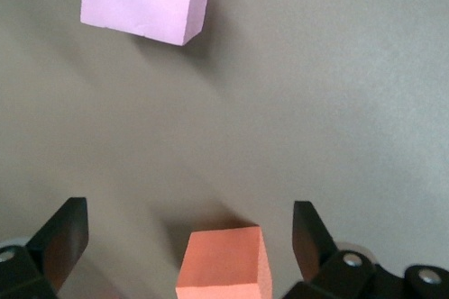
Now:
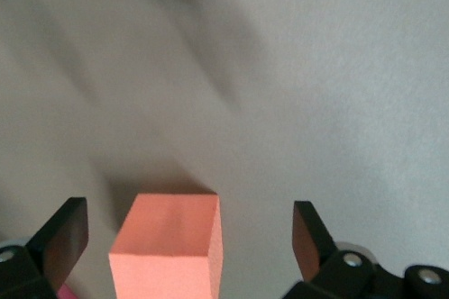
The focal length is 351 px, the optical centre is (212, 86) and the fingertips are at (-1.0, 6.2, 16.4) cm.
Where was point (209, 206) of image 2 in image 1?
[253, 237]
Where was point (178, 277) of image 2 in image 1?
out of view
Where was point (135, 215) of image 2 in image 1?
[192, 252]
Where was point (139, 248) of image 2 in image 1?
[199, 280]
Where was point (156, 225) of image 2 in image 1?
[210, 259]
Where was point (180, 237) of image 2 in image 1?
[232, 267]
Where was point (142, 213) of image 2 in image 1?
[197, 249]
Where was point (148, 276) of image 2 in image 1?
out of view
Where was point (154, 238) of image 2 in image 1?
[210, 270]
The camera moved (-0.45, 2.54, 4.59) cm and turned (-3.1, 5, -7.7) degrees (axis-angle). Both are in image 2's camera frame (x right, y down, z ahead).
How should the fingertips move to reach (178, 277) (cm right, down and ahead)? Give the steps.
Same point in image 1: out of view, so can't triangulate
Estimated depth ~ 20.7 cm
Right of the camera = (x - centre x) * depth / focal length = (178 - 212) * 20.7 / 351 = -2.0 cm
Down from the camera = (y - centre y) * depth / focal length = (277 - 86) * 20.7 / 351 = 11.3 cm
From the fingertips = (right, down, depth) - fingertips = (-2.0, 11.3, 20.7) - (-1.0, 6.2, 16.4) = (-1.0, 5.1, 4.3) cm
Between the fingers? no
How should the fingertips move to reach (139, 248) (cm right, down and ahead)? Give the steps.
Same point in image 1: (199, 280)
Lens distortion: small
Corrected for the turn = (199, 280) rotated by (3.1, -5, 7.7) degrees = (145, 252)
Disparity in x = 145 - 139 = 6 px, too small to triangulate
Estimated depth ~ 21.0 cm
Right of the camera = (x - centre x) * depth / focal length = (139 - 212) * 21.0 / 351 = -4.4 cm
Down from the camera = (y - centre y) * depth / focal length = (248 - 86) * 21.0 / 351 = 9.7 cm
From the fingertips = (right, down, depth) - fingertips = (-4.4, 9.7, 21.0) - (-1.0, 6.2, 16.4) = (-3.4, 3.5, 4.6) cm
Between the fingers? no
